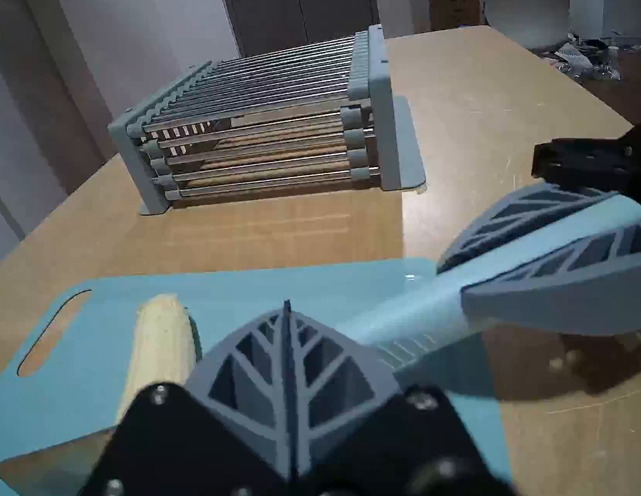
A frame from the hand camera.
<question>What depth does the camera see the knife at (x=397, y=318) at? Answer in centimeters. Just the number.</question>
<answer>13.8</answer>
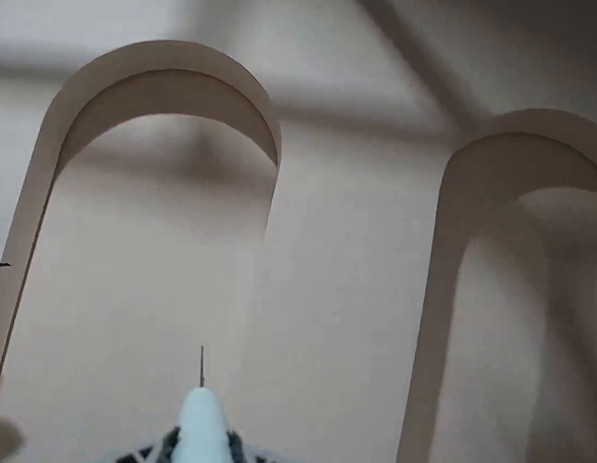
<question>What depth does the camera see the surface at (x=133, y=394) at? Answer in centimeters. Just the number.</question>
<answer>165.1</answer>
